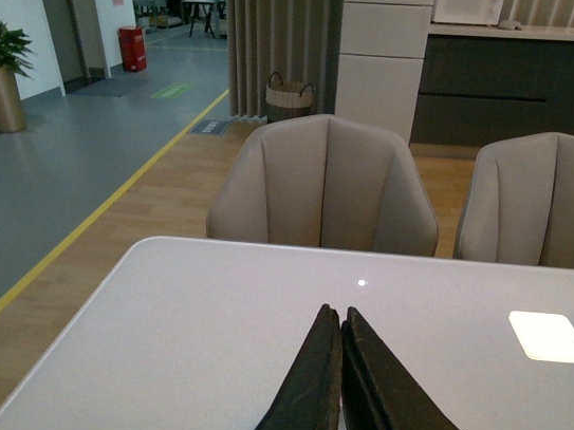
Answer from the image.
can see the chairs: True
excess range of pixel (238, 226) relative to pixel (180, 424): 42 cm
